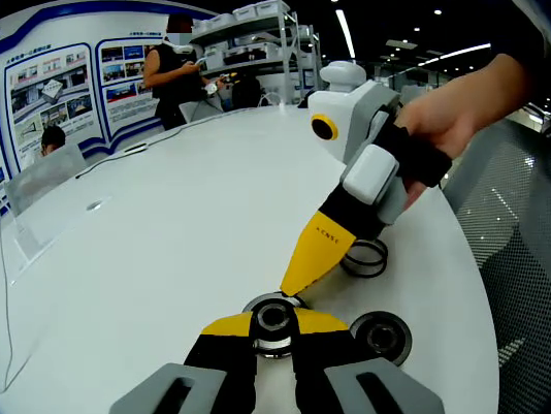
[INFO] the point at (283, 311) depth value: 4.7 in.
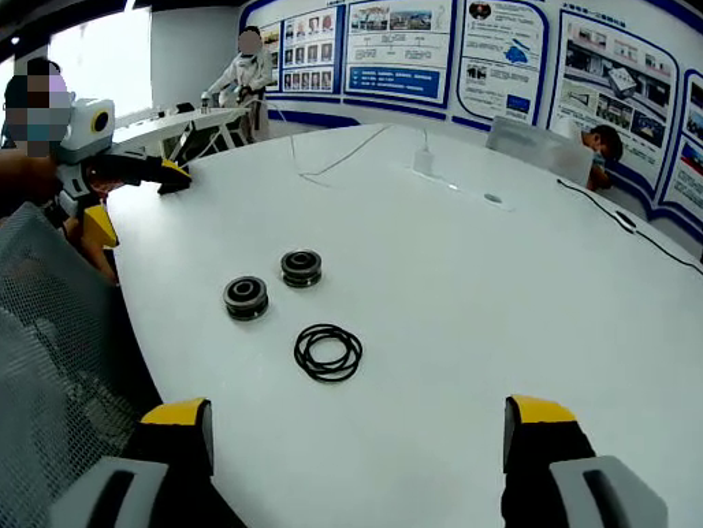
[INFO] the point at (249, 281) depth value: 10.1 in.
